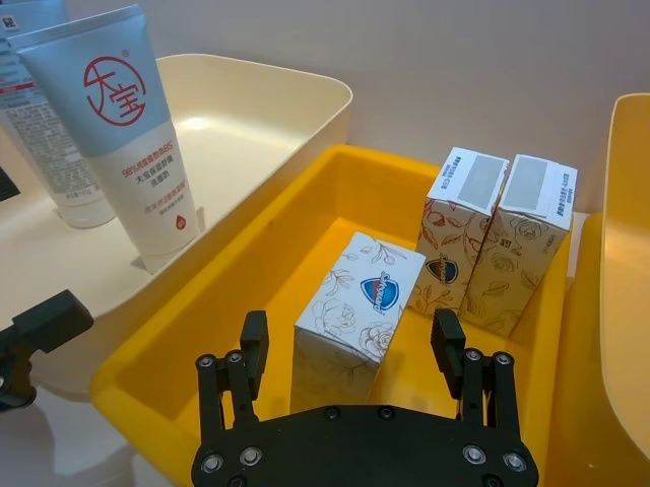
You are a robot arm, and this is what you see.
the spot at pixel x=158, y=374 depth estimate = 197 millimetres
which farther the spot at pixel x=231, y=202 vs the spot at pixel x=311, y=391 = The spot at pixel x=231, y=202
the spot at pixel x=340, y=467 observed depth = 104 millimetres
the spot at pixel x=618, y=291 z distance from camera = 301 millimetres
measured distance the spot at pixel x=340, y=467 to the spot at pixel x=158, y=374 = 127 millimetres
